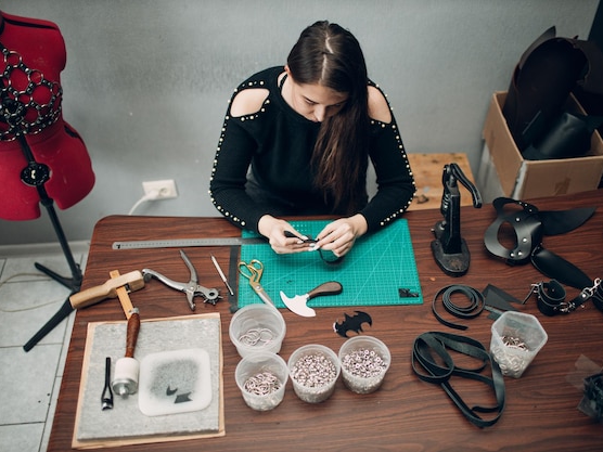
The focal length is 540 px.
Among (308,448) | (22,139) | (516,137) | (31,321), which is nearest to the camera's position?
(308,448)

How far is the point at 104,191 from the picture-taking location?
236 cm

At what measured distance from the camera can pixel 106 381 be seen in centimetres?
112

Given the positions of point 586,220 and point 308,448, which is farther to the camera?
point 586,220

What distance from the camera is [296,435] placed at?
1046 millimetres

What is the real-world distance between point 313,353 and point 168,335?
12.8 inches

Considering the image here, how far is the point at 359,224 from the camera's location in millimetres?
1408

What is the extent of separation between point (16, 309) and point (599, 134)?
2.37 m

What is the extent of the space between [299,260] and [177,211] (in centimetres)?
126

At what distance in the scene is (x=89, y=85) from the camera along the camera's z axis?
6.58 ft

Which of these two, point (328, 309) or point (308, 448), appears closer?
point (308, 448)

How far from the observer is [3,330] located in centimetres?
225

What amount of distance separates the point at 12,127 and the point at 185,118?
0.74 metres

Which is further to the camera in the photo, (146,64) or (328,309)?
(146,64)

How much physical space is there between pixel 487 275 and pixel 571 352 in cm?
26

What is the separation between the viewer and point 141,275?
1.30m

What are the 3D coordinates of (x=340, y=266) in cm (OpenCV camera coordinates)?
(10, 10, 136)

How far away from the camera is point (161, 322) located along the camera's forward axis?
4.06ft

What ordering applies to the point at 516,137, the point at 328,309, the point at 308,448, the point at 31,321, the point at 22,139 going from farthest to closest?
the point at 31,321 > the point at 516,137 > the point at 22,139 > the point at 328,309 > the point at 308,448

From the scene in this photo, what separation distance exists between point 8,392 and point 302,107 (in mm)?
1562

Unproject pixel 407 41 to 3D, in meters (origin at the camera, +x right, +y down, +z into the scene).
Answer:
(0.38, -0.67, 1.95)

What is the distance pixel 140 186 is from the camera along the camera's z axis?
2363 mm

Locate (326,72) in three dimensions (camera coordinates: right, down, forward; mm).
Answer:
(59, -355, 1253)
